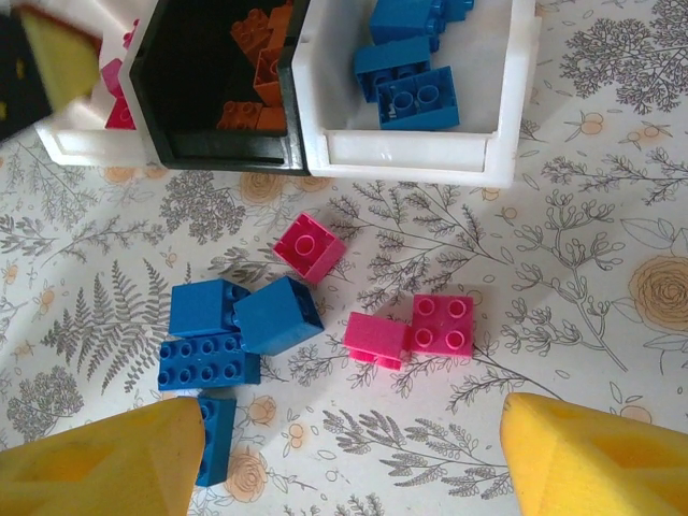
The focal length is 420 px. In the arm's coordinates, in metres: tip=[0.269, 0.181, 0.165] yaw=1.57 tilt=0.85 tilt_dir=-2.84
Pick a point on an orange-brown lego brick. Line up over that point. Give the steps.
Orange-brown lego brick: at (240, 115)
Where the gripper would land: (441, 414)
Error right in the picture ≈ -0.121 m
Error up in the picture ≈ 0.207 m
Picture right, in the arm's axes = (cos(yaw), sin(yaw)) = (cos(1.57), sin(1.57)) = (0.001, 1.000)
Picture up, in the arm's axes = (-sin(yaw), cos(yaw)) = (-1.000, 0.001)
Move = error right × picture right + error up × picture up = -0.121 × (0.001, 1.000) + 0.207 × (-1.000, 0.001) = (-0.207, -0.121) m
Goal = tip + move = (0.269, 0.181) + (-0.207, -0.121) = (0.062, 0.060) m
Distance to move = √((-0.207)² + (-0.121)²) = 0.240 m
Lined up already (within 0.02 m)? 0.240 ≥ 0.02, so no
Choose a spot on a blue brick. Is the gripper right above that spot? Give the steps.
Blue brick: at (277, 317)
Where the gripper would land: (441, 414)
Error right in the picture ≈ -0.083 m
Error up in the picture ≈ 0.054 m
Picture right, in the arm's axes = (cos(yaw), sin(yaw)) = (cos(1.57), sin(1.57)) = (0.001, 1.000)
Picture up, in the arm's axes = (-sin(yaw), cos(yaw)) = (-1.000, 0.001)
Move = error right × picture right + error up × picture up = -0.083 × (0.001, 1.000) + 0.054 × (-1.000, 0.001) = (-0.054, -0.083) m
Goal = tip + move = (0.269, 0.181) + (-0.054, -0.083) = (0.215, 0.098) m
Distance to move = √((-0.054)² + (-0.083)²) = 0.099 m
Lined up (within 0.02 m)? 0.099 ≥ 0.02, so no
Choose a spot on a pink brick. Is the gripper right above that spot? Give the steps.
Pink brick: at (309, 247)
Where the gripper would land: (441, 414)
Error right in the picture ≈ -0.069 m
Error up in the picture ≈ 0.098 m
Picture right, in the arm's axes = (cos(yaw), sin(yaw)) = (cos(1.57), sin(1.57)) = (0.001, 1.000)
Picture up, in the arm's axes = (-sin(yaw), cos(yaw)) = (-1.000, 0.001)
Move = error right × picture right + error up × picture up = -0.069 × (0.001, 1.000) + 0.098 × (-1.000, 0.001) = (-0.098, -0.069) m
Goal = tip + move = (0.269, 0.181) + (-0.098, -0.069) = (0.171, 0.112) m
Distance to move = √((-0.098)² + (-0.069)²) = 0.120 m
Lined up (within 0.02 m)? 0.120 ≥ 0.02, so no
